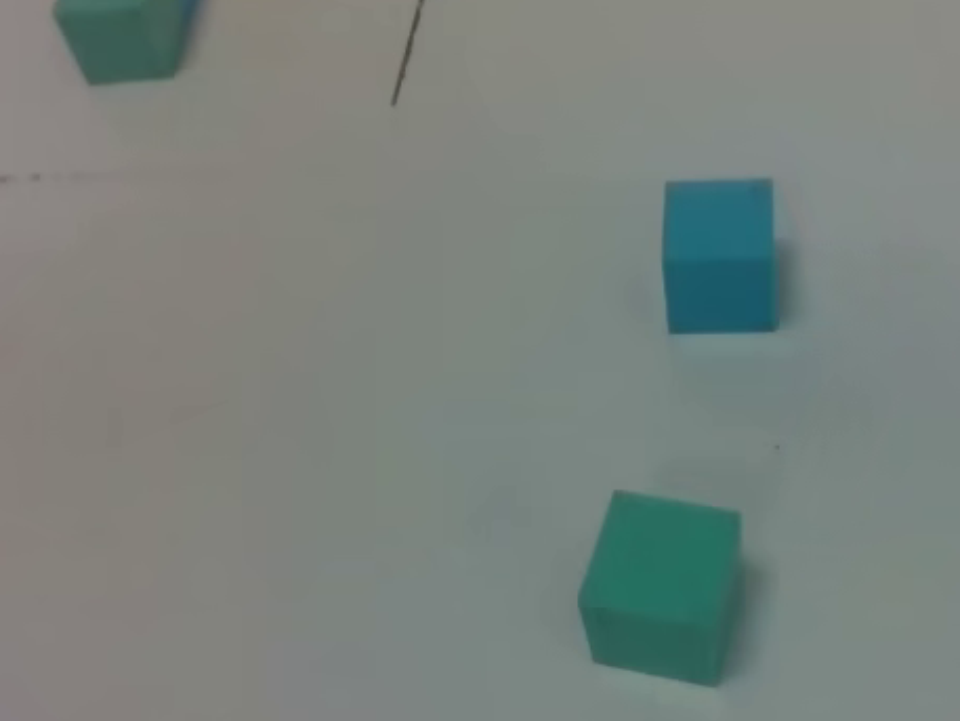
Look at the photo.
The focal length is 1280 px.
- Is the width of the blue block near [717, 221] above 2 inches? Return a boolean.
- False
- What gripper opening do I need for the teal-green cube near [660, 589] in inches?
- 1.8 inches
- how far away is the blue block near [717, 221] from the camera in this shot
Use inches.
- 18.1 inches
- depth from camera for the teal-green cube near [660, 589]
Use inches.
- 14.3 inches
